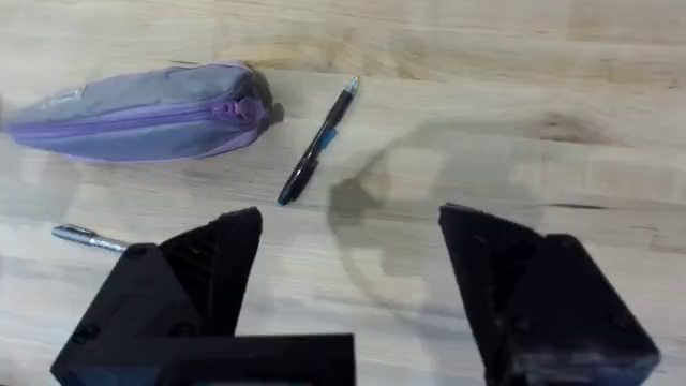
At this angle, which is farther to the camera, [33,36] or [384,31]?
[33,36]

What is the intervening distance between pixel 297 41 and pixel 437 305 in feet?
0.96

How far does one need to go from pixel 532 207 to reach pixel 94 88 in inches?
16.00

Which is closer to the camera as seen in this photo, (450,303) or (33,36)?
(450,303)

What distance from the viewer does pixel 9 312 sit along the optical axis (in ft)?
1.45

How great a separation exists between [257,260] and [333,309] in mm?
93

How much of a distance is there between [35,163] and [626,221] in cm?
60.1

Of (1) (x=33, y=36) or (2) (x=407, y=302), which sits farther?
(1) (x=33, y=36)

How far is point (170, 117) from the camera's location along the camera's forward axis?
0.31 meters

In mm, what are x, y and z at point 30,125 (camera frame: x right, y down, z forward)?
(-258, -50, 318)

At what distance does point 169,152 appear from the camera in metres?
0.35

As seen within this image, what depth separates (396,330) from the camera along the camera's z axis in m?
0.39

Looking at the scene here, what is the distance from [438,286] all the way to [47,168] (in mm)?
433

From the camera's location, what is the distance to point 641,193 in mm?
356

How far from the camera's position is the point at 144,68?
0.41 metres

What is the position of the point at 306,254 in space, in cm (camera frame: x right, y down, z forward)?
(-4.2, 6.8, 39.7)

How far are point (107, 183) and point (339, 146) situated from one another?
0.25m

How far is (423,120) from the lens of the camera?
374 millimetres

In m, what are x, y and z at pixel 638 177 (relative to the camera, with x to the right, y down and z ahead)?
(0.263, -0.009, 0.355)

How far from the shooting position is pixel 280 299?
1.323 ft

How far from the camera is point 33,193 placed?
429 millimetres
